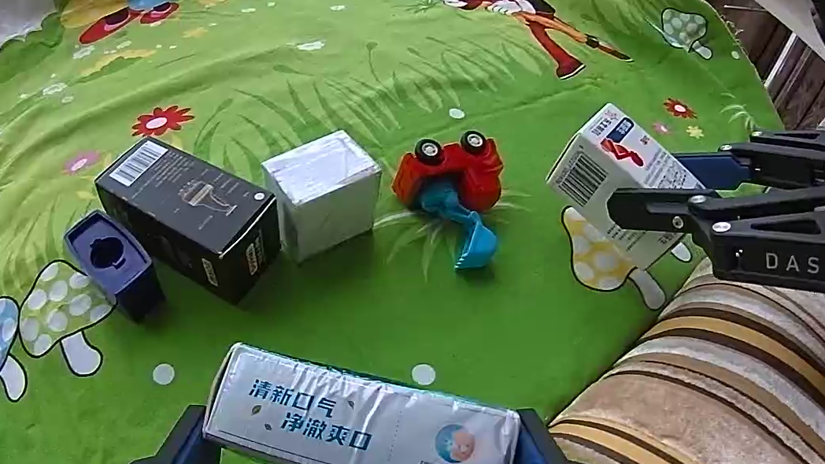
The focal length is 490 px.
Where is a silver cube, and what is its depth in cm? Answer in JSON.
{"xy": [323, 192], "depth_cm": 20.1}
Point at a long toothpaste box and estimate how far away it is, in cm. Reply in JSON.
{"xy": [360, 441], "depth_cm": 10.1}
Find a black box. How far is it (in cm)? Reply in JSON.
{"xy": [191, 216], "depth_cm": 19.3}
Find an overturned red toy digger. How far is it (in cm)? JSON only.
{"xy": [451, 188], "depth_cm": 23.0}
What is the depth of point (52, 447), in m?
0.171
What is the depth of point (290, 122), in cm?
28.4
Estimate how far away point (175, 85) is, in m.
0.303
